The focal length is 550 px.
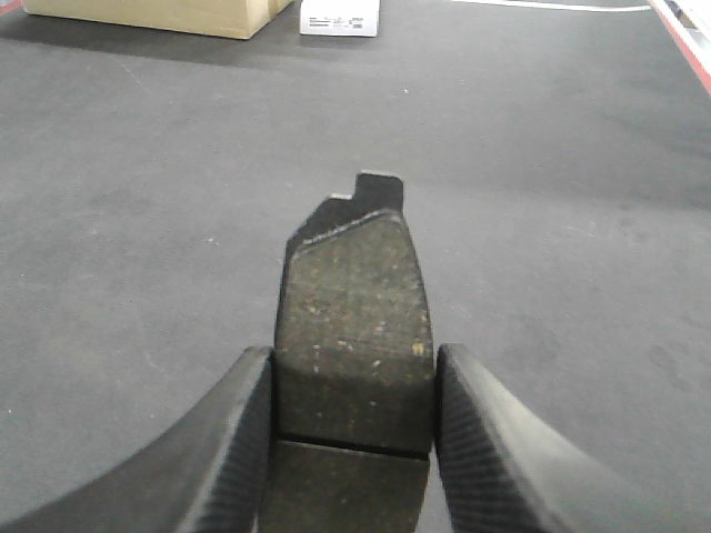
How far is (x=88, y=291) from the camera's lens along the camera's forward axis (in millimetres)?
497

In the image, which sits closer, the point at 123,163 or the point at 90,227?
the point at 90,227

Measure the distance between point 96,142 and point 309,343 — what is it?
22.91 inches

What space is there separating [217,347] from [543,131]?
533 millimetres

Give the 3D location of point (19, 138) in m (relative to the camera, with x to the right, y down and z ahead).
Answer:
(-0.422, -0.142, 0.695)

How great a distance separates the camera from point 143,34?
890 mm

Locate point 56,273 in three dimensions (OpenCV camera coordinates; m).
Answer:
(-0.278, 0.021, 0.514)

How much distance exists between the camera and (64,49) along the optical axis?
859 mm

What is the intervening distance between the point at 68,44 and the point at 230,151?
15.47 inches

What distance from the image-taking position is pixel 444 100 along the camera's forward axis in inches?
32.19

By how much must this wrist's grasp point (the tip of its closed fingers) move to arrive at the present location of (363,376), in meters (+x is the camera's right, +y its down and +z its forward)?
(0.002, -0.003, -0.005)

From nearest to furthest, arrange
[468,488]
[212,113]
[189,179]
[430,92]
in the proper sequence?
[468,488] < [189,179] < [212,113] < [430,92]

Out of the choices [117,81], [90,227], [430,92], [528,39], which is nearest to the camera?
[90,227]

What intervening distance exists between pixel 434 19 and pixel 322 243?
3.496 feet

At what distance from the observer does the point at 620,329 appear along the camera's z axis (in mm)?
474

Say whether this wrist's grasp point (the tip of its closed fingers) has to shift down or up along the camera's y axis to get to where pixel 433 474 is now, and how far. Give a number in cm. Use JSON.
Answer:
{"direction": "down", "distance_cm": 12.2}

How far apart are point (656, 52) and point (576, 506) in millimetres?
1098

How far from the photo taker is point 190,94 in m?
0.721

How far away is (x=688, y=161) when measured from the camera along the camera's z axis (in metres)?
0.696

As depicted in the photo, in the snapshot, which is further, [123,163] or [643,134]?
[643,134]

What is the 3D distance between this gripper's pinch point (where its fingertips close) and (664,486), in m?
0.347

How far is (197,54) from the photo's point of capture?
82.8 cm

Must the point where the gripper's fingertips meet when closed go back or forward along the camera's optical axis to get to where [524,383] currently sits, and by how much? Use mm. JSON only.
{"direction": "forward", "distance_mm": 309}

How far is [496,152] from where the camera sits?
2.308 ft

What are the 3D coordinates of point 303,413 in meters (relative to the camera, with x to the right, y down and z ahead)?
(-0.011, 0.034, 0.115)

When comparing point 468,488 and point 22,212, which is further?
point 22,212

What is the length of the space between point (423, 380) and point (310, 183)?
537 mm
